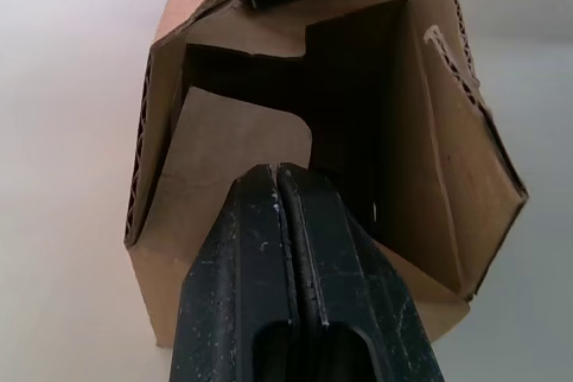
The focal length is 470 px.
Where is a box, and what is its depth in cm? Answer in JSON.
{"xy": [228, 99], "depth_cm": 11.9}
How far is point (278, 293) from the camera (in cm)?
5.9
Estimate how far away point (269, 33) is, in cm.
13.5
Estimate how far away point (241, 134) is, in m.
0.115
